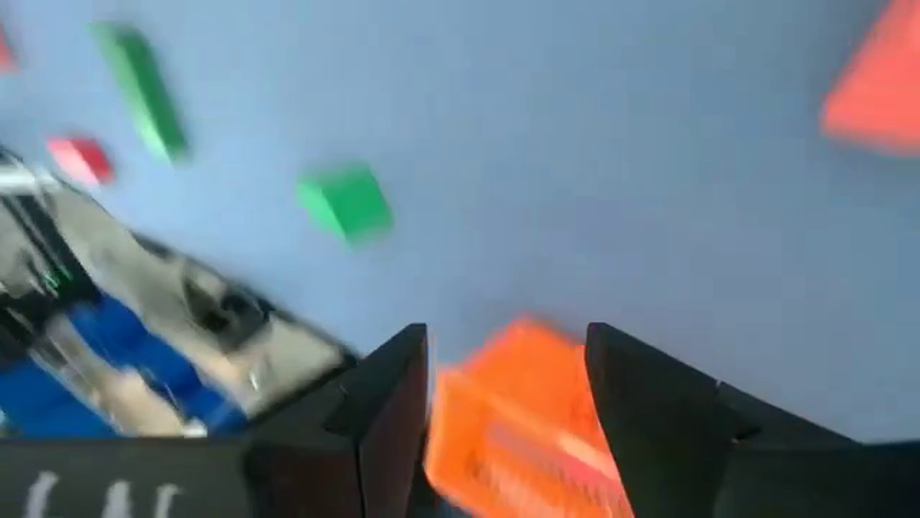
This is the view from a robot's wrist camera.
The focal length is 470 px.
With the camera turning leftward, would whatever is at the centre of the current view leave the shot earlier or later than the green block at (125, 49)?
Earlier
Once the picture is rotated 180 degrees, which would have the smaller top-origin y pixel value, the red block at (78, 153) or the green block at (125, 49)?
The red block
If the green block at (125, 49) is the target, which direction of camera turn would correct the aim, left or right?
Left
Would sliding the red block at (78, 153) a little rightward in the image bring it nearer to the orange-red block at (870, 115)?
Yes
Reading the picture upward from its lower edge, which comes last, the green block at (125, 49) or the red block at (78, 153)?
The green block
Counting pixel columns from the left edge, does the orange-red block at (870, 115) come after the middle column?
Yes
